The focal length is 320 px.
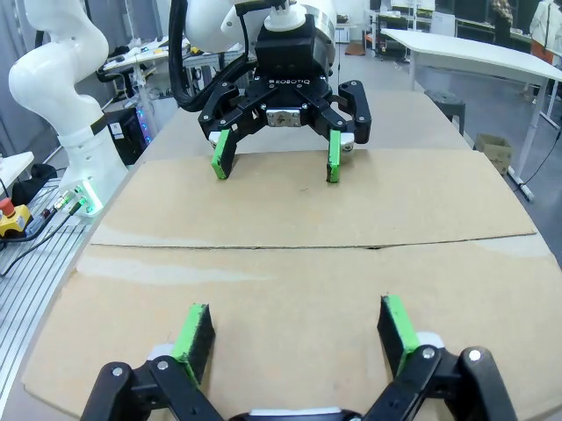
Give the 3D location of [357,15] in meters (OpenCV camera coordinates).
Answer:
(1.248, -3.324, 4.384)

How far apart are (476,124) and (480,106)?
61.9cm

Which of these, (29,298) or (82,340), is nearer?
(82,340)

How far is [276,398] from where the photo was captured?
0.117 m

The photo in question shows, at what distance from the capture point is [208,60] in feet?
5.536

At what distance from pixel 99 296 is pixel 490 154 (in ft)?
7.502

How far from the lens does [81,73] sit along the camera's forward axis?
0.492 meters

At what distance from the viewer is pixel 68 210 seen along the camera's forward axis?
59.3cm

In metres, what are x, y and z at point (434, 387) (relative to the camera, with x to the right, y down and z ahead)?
(0.052, 0.058, 0.090)

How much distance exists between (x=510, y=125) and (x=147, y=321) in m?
3.609

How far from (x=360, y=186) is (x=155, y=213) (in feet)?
0.534

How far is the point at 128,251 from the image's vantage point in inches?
8.26

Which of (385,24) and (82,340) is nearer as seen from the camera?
(82,340)

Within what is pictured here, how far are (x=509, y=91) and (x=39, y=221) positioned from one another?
5.091 metres

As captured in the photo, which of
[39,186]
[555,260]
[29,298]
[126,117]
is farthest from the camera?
[126,117]

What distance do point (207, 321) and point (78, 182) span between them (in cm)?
60.6

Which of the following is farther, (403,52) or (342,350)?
(403,52)

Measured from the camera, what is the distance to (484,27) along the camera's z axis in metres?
4.510

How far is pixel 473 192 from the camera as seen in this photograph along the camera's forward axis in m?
0.221

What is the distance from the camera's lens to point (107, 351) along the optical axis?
134 mm

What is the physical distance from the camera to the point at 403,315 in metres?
0.117

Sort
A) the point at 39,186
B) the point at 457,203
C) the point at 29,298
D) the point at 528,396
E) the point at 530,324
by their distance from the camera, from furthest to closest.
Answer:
the point at 39,186
the point at 29,298
the point at 457,203
the point at 530,324
the point at 528,396

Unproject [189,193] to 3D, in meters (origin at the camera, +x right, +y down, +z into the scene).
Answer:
(-0.076, -0.020, 0.256)
